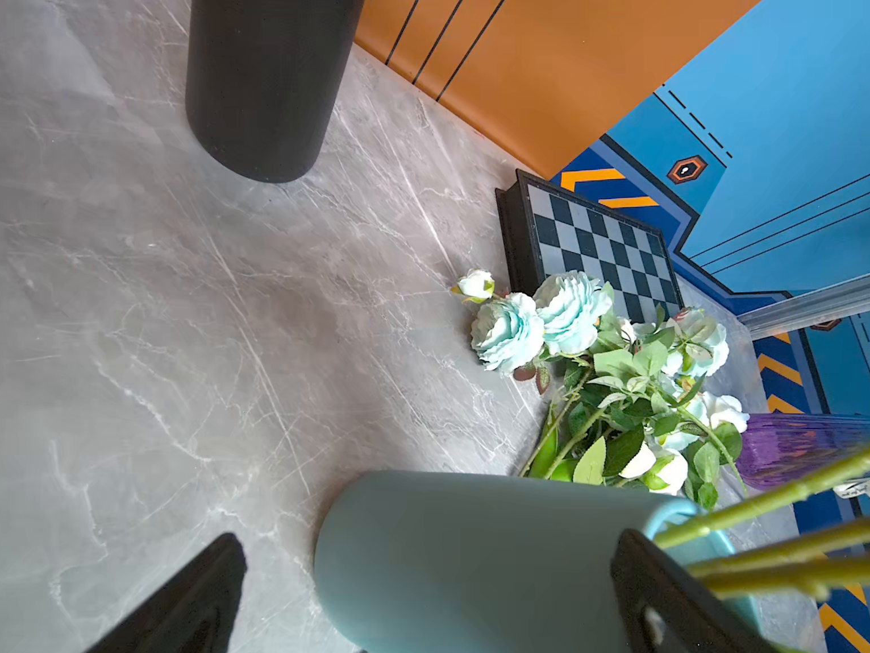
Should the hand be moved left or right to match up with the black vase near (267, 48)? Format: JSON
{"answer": "left"}
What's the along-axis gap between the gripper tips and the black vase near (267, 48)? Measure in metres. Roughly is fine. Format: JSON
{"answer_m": 0.20}
